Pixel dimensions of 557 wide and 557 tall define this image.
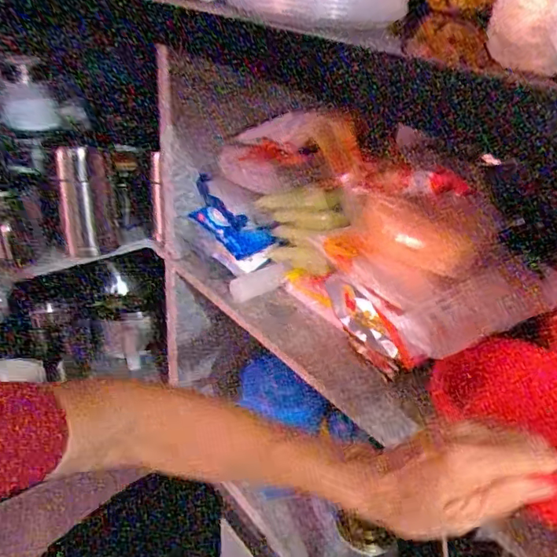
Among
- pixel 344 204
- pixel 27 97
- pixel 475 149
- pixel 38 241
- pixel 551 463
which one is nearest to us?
pixel 551 463

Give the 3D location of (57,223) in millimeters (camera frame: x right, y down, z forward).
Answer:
(-351, -88, 819)

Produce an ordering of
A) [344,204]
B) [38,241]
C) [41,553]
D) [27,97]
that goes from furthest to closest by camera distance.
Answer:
1. [27,97]
2. [38,241]
3. [344,204]
4. [41,553]

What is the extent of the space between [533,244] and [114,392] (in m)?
0.574

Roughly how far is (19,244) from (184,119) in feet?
1.055

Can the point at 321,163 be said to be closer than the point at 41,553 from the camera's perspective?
No

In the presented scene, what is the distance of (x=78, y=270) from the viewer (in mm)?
1136

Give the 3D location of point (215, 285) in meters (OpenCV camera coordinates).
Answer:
(-0.097, 0.012, 0.801)

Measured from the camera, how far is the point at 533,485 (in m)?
0.297

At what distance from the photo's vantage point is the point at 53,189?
81.0 centimetres

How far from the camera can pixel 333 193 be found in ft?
2.329

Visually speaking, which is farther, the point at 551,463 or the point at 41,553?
the point at 41,553

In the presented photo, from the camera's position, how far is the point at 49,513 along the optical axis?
0.498 metres

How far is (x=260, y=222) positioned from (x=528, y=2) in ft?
1.716

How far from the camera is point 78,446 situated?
38.9cm

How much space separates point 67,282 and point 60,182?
15.21 inches

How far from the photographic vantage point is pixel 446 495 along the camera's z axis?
1.008 feet

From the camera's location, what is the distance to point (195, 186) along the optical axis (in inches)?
32.22

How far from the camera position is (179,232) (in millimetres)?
845

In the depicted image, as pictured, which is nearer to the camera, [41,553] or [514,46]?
[514,46]

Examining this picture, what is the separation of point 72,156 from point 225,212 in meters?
0.242

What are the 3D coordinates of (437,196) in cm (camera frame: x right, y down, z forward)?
(20.2, -10.4, 65.5)
